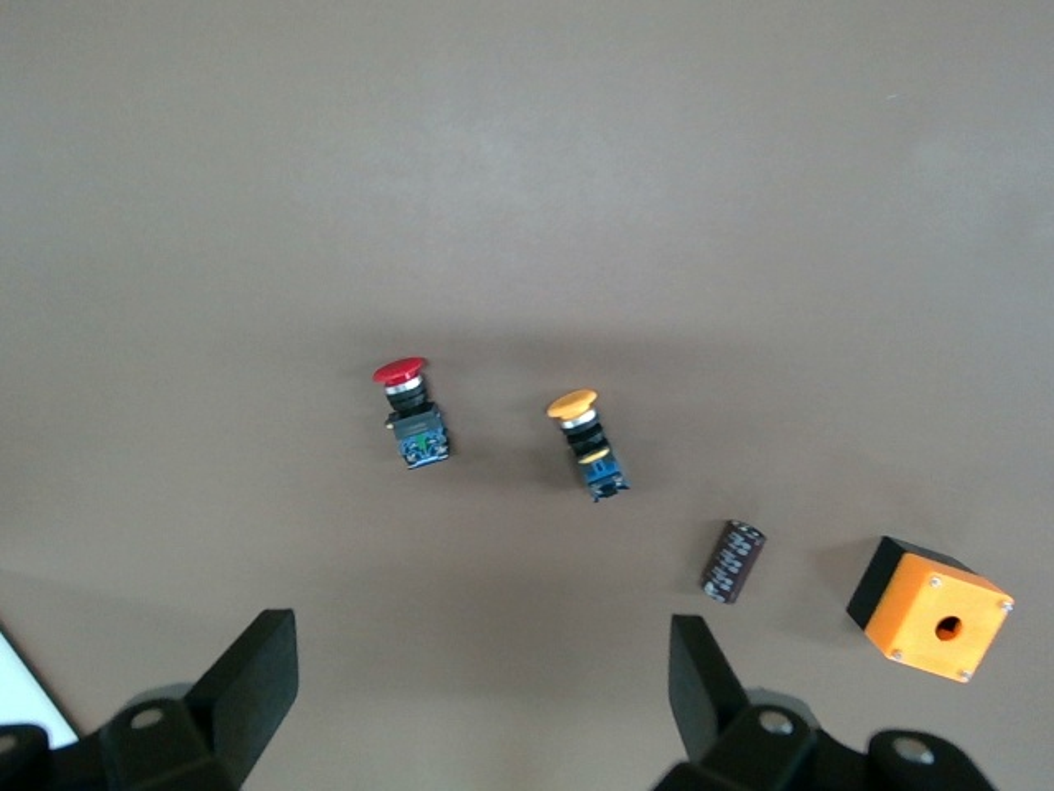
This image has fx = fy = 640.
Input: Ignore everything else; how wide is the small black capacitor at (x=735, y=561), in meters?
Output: Approximately 0.032 meters
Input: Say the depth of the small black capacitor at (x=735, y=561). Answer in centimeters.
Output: Approximately 50.2 centimeters
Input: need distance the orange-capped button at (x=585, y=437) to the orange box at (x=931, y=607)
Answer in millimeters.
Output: Approximately 290 millimeters
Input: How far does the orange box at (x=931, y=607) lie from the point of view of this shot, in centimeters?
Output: Approximately 47.4 centimeters
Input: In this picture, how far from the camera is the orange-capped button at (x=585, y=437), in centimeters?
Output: Approximately 47.5 centimeters
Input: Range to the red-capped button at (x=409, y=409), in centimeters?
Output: Approximately 47.0 centimeters
